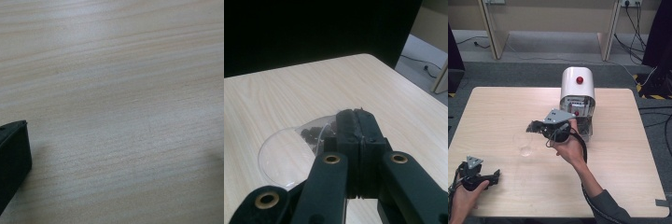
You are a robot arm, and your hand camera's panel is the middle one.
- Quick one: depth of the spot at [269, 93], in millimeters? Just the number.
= 395
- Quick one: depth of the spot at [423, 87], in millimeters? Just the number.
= 1698
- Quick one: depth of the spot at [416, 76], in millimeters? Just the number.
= 1831
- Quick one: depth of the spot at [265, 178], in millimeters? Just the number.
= 262
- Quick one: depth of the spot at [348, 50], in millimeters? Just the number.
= 1065
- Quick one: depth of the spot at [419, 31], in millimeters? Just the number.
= 1607
